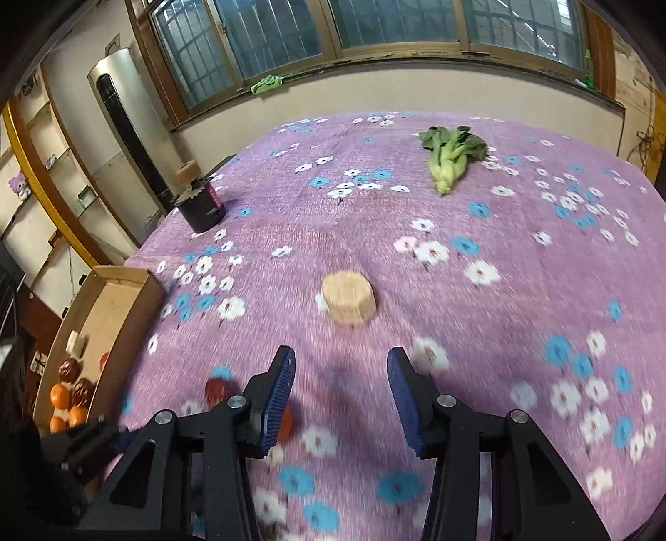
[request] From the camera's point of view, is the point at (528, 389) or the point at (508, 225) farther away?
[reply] the point at (508, 225)
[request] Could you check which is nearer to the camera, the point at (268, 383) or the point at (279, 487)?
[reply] the point at (268, 383)
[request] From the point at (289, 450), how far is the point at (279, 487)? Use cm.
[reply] 2.5 cm
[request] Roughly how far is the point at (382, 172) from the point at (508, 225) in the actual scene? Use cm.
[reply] 16.1 cm
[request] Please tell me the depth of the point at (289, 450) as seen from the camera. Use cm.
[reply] 12.7 cm
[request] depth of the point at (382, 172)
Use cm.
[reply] 28.6 cm
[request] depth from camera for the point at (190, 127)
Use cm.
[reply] 135.2 cm
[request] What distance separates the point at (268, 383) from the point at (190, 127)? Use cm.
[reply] 202.9 cm
